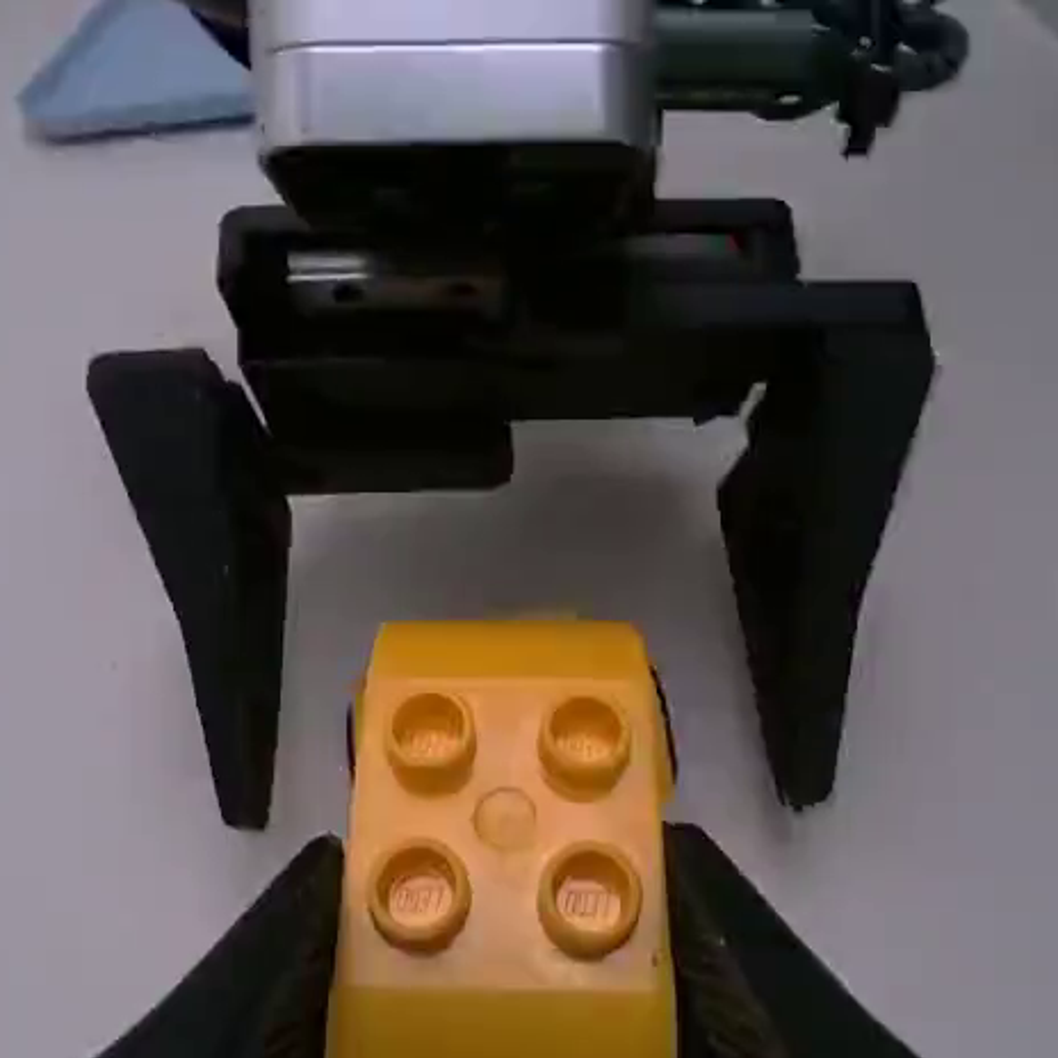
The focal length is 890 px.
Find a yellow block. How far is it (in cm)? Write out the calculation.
Location: (507, 945)
Edges: (347, 857), (662, 857)
Apparent span = 662 − 347 = 315 px
True span ≈ 3.1 cm
Distance = focal length × true span ÷ apparent span = 890 × 3.1 ÷ 315 = 8.8 cm
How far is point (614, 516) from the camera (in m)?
0.233
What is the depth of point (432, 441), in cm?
17.6
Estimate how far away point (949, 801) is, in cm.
17.5
